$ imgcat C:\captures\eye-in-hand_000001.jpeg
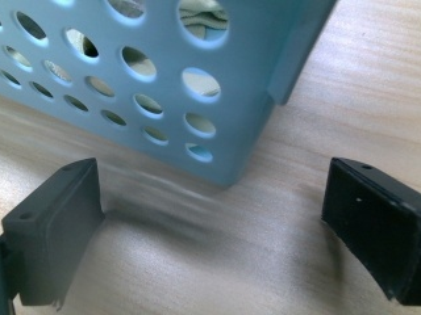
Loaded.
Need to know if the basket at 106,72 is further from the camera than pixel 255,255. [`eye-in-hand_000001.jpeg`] No.
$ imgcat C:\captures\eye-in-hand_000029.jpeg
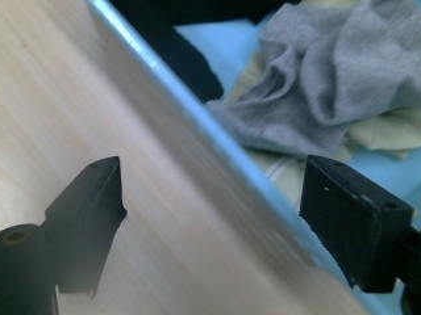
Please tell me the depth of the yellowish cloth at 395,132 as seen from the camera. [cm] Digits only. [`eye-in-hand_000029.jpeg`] 19.5
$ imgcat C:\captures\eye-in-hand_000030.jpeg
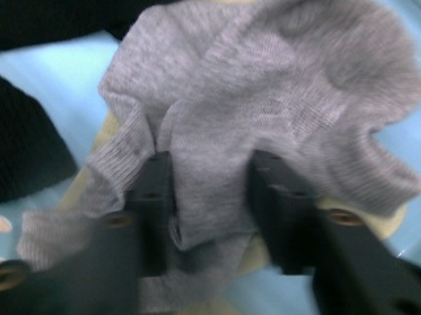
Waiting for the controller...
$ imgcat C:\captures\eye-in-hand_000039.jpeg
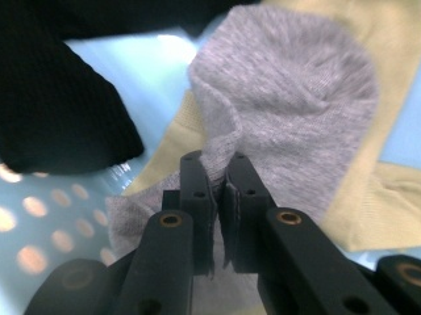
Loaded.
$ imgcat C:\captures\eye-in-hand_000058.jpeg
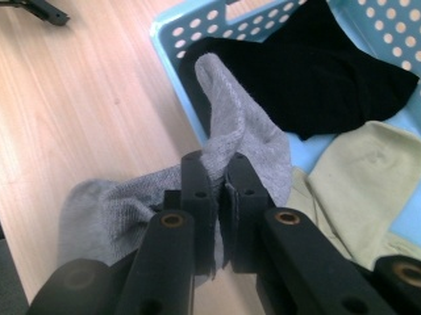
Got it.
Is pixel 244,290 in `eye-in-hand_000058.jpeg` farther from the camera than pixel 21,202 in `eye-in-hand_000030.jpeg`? Yes.
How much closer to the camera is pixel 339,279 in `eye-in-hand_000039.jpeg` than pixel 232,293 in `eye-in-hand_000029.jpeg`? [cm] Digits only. 13.8
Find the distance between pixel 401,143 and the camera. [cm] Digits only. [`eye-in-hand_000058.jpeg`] 26.2
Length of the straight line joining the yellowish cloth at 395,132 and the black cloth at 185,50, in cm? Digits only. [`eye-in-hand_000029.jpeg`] 15.1
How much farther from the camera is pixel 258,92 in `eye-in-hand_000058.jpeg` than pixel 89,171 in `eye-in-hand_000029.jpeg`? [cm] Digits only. 18.8
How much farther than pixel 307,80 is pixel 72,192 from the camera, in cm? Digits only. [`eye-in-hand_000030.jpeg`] 2.2
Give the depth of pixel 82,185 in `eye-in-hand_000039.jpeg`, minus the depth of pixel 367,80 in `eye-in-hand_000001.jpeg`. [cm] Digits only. -2.1
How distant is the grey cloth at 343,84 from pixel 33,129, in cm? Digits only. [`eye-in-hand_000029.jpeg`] 21.4
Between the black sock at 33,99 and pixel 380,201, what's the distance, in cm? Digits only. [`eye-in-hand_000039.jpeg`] 14.6
